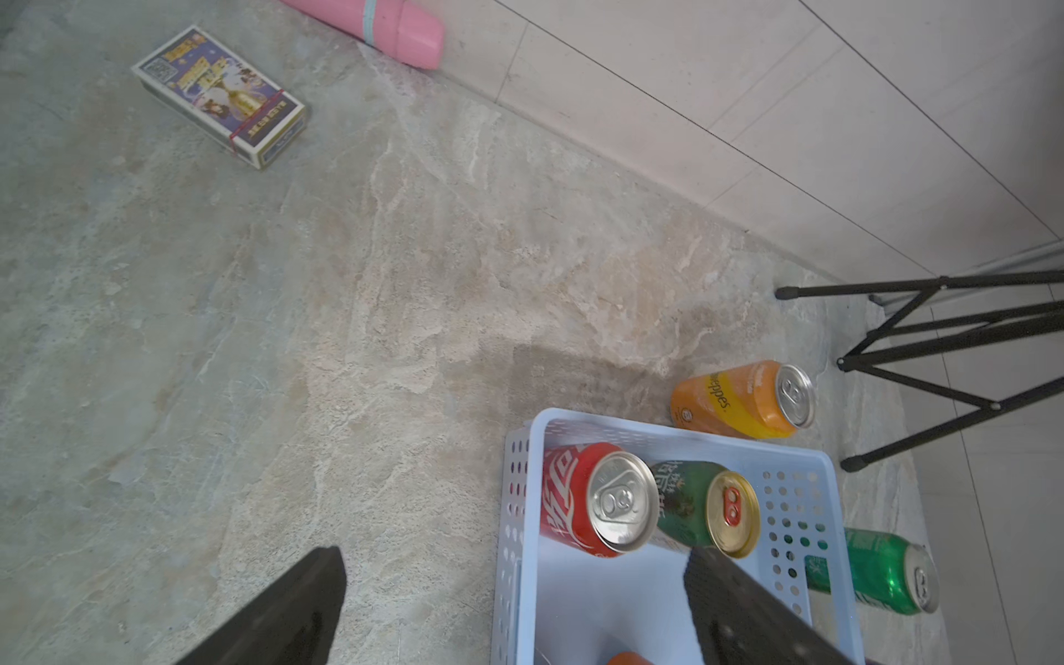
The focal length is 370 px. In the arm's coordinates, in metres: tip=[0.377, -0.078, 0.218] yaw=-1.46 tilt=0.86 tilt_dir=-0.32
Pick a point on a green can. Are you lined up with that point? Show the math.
Green can: pixel (892, 566)
Going straight down, the gripper lands at: (395, 501)
Gap right in the image ~ 0.418 m
Gap up in the image ~ -0.059 m
Image right, in the arm's axes = (cos(yaw), sin(yaw)) = (cos(-1.46), sin(-1.46)) = (0.111, -0.994)
Image up, in the arm's axes = (-sin(yaw), cos(yaw)) = (0.994, 0.111)
Move = gap right * image right + gap up * image up = 0.418 * (0.111, -0.994) + (-0.059) * (0.994, 0.111) = (-0.012, -0.422) m
Target = tip + move = (0.377, -0.078) + (-0.012, -0.422) = (0.365, -0.500) m
Distance to move = sqrt((-0.012)**2 + (-0.422)**2) = 0.422 m
Lined up (within 0.02 m)? 0.422 >= 0.02, so no
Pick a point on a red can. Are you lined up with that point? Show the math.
Red can: pixel (600, 488)
Going straight down, the gripper lands at: (395, 501)
Gap right in the image ~ 0.097 m
Gap up in the image ~ 0.010 m
Image right, in the arm's axes = (cos(yaw), sin(yaw)) = (cos(-1.46), sin(-1.46)) = (0.111, -0.994)
Image up, in the arm's axes = (-sin(yaw), cos(yaw)) = (0.994, 0.111)
Move = gap right * image right + gap up * image up = 0.097 * (0.111, -0.994) + 0.010 * (0.994, 0.111) = (0.021, -0.095) m
Target = tip + move = (0.377, -0.078) + (0.021, -0.095) = (0.398, -0.173) m
Distance to move = sqrt(0.021**2 + (-0.095)**2) = 0.097 m
Lined up (within 0.02 m)? 0.097 >= 0.02, so no
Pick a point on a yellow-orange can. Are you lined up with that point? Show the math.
Yellow-orange can: pixel (755, 400)
Going straight down, the gripper lands at: (395, 501)
Gap right in the image ~ 0.271 m
Gap up in the image ~ 0.072 m
Image right, in the arm's axes = (cos(yaw), sin(yaw)) = (cos(-1.46), sin(-1.46)) = (0.111, -0.994)
Image up, in the arm's axes = (-sin(yaw), cos(yaw)) = (0.994, 0.111)
Move = gap right * image right + gap up * image up = 0.271 * (0.111, -0.994) + 0.072 * (0.994, 0.111) = (0.102, -0.261) m
Target = tip + move = (0.377, -0.078) + (0.102, -0.261) = (0.479, -0.339) m
Distance to move = sqrt(0.102**2 + (-0.261)**2) = 0.280 m
Lined up (within 0.02 m)? 0.280 >= 0.02, so no
